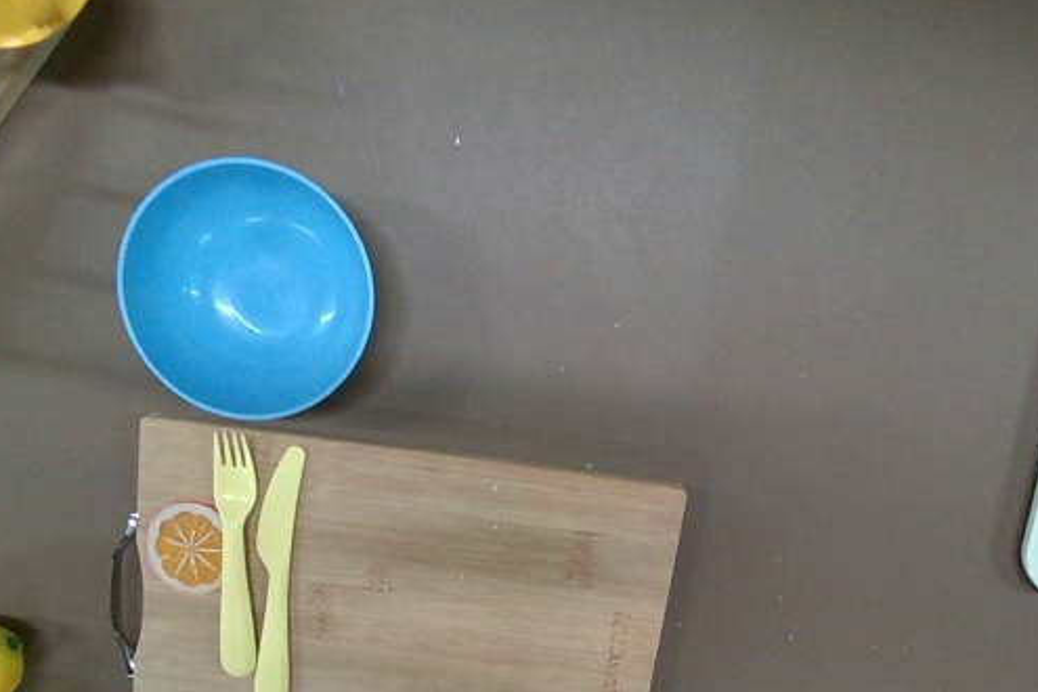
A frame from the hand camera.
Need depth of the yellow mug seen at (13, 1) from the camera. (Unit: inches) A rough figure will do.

14 inches

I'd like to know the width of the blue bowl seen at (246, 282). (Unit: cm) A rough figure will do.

13 centimeters

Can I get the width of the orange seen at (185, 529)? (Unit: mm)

46 millimeters

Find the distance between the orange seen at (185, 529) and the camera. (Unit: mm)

491 millimeters

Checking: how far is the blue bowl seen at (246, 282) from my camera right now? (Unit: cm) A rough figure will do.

46 centimeters

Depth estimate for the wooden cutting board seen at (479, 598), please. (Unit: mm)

504 millimeters

